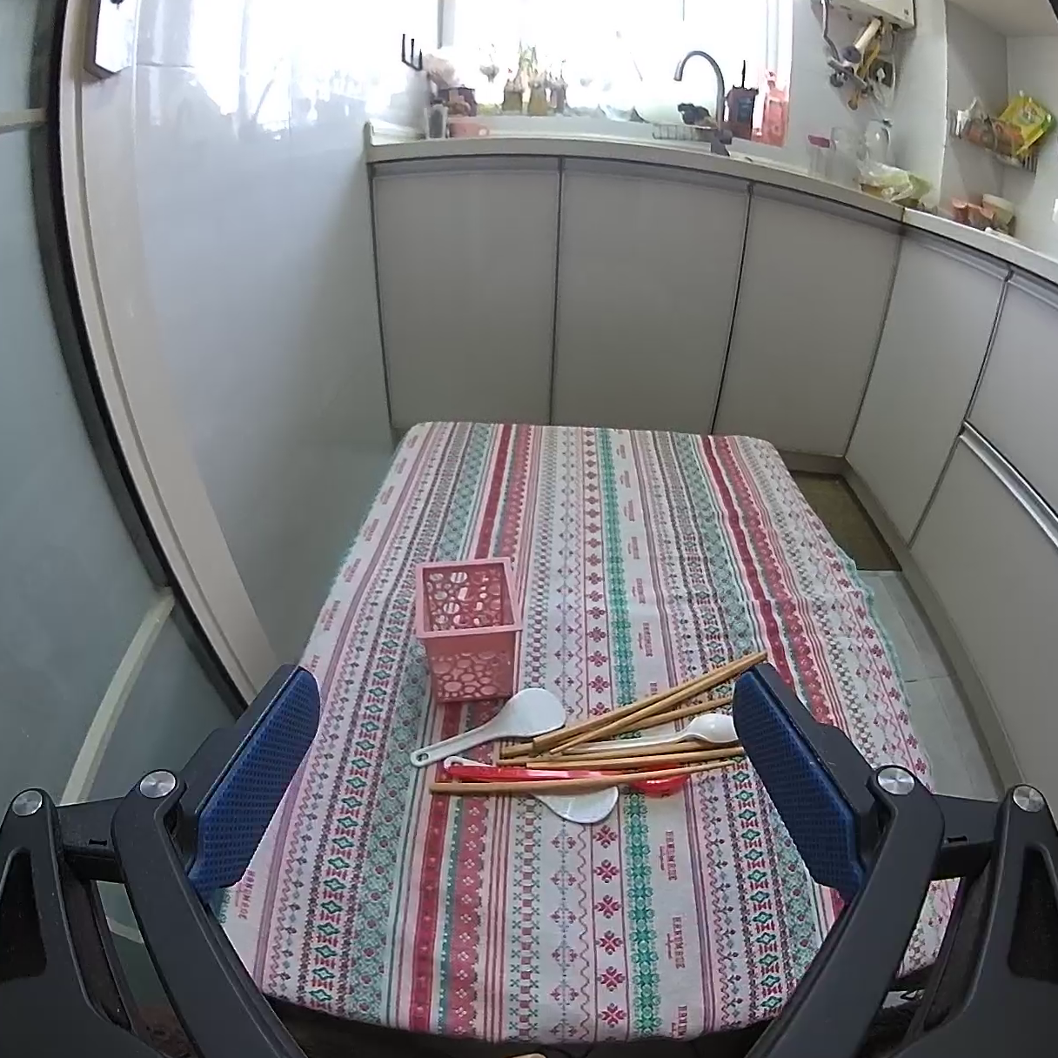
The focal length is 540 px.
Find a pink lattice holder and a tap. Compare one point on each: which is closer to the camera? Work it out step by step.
Pink lattice holder: pixel (465, 603), depth: about 45.5 cm
Tap: pixel (721, 136), depth: about 110.8 cm
Comparison: 45.5 < 110.8
Closer to the camera: pink lattice holder
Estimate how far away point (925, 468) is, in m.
0.911
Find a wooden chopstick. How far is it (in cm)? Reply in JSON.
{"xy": [639, 776], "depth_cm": 37.4}
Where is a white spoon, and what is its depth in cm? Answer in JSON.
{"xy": [533, 713], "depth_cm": 42.7}
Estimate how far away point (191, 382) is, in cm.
50.1
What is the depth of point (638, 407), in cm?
123.8
